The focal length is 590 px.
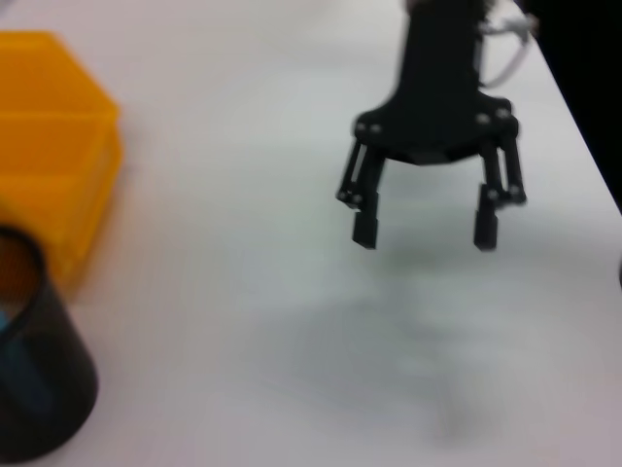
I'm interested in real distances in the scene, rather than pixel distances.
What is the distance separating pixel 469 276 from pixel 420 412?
112mm

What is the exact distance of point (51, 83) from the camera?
0.431 meters

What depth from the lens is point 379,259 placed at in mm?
422

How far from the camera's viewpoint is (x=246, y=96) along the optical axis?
22.25 inches

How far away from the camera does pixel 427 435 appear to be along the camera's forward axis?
331 mm

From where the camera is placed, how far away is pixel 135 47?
2.059 feet

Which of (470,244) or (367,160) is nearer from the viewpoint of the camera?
(367,160)

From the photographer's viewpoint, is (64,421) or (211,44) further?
(211,44)

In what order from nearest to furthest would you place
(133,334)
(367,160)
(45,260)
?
(45,260) → (367,160) → (133,334)

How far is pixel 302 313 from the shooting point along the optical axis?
38.8 centimetres

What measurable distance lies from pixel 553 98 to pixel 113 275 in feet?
1.412

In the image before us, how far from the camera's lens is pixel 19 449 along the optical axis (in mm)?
319

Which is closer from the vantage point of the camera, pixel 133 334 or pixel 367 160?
pixel 367 160

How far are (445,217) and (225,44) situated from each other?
0.326 meters

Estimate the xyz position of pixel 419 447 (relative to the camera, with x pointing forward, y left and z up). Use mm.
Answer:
(326, -63, -116)

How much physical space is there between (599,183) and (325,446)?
0.315 m

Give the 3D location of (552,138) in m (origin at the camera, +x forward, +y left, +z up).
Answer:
(0.523, -0.217, 0.085)

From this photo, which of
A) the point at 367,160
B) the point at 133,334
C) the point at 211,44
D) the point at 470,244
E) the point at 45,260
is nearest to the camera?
the point at 45,260

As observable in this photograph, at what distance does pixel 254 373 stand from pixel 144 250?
13.1 cm

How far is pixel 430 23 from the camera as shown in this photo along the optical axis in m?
0.320

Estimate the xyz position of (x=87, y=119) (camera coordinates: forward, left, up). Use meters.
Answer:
(0.446, 0.162, 0.087)

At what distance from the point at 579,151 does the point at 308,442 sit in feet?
1.147

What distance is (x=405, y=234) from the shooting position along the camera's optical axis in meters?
0.439
